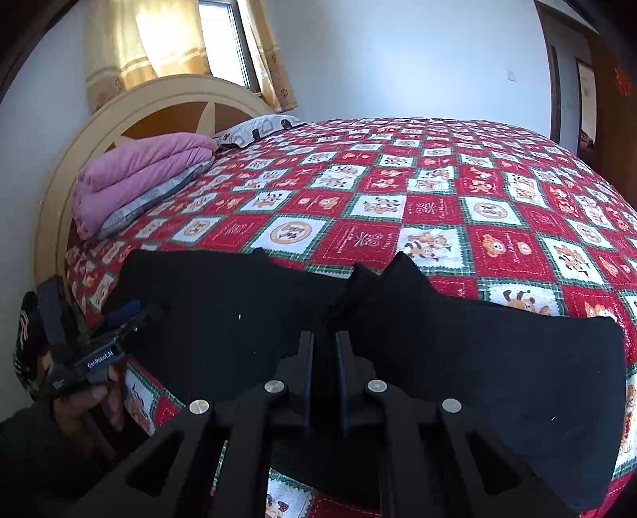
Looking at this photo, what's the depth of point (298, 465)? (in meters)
It's 0.125 meters away.
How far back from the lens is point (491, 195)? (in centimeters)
Point (491, 195) sits about 31.3 centimeters away.
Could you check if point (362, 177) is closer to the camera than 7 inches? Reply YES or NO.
NO
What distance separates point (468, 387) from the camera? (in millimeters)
Point (468, 387) sits about 128 millimeters away.
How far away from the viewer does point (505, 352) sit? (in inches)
I'd say 5.3 inches.
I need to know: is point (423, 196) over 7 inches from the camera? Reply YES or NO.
YES
